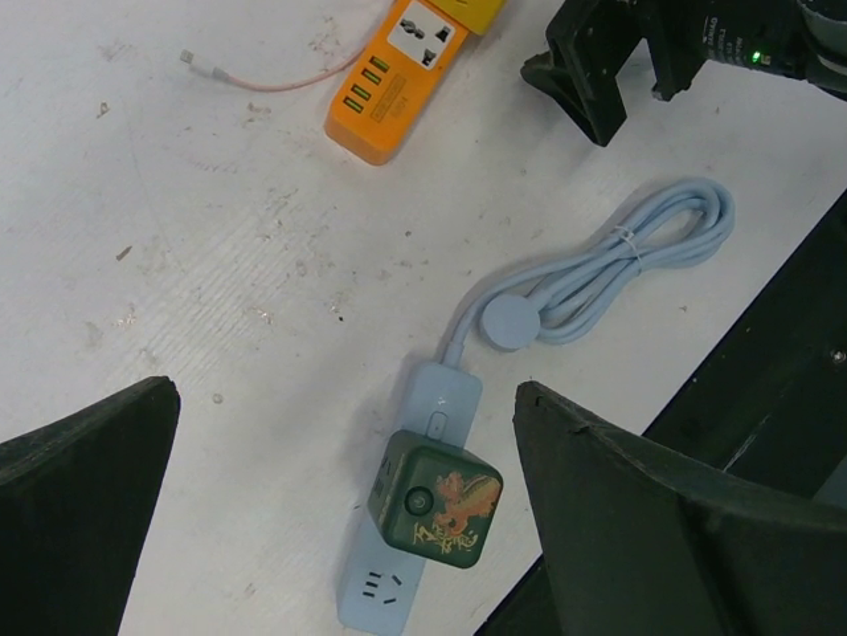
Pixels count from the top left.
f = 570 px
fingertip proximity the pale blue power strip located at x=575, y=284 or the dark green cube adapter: The dark green cube adapter
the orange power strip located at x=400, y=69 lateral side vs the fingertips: Right
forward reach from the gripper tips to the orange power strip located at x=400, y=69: 27.0cm
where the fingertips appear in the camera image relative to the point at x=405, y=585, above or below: Above
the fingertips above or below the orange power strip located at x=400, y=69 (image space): Below
